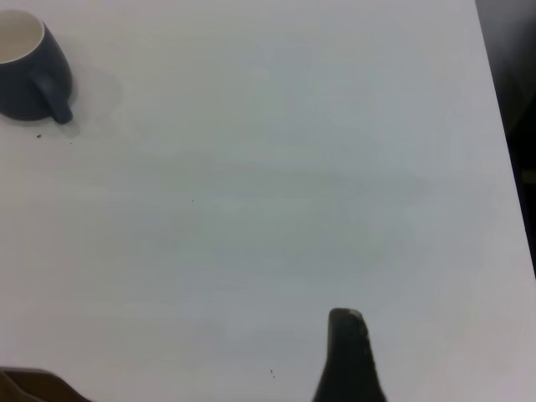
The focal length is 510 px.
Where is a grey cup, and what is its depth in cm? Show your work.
Position in the image: (25, 79)
Opposite edges: (36, 17), (36, 120)
Size in pixels = 120 - 17 = 103 px
Real size ≈ 10.6 cm
Depth = focal length * real size / size in pixels = 510 * 10.6 / 103 = 52.5 cm
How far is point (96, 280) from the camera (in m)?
0.48
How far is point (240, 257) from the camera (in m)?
0.49
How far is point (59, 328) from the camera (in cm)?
45.6
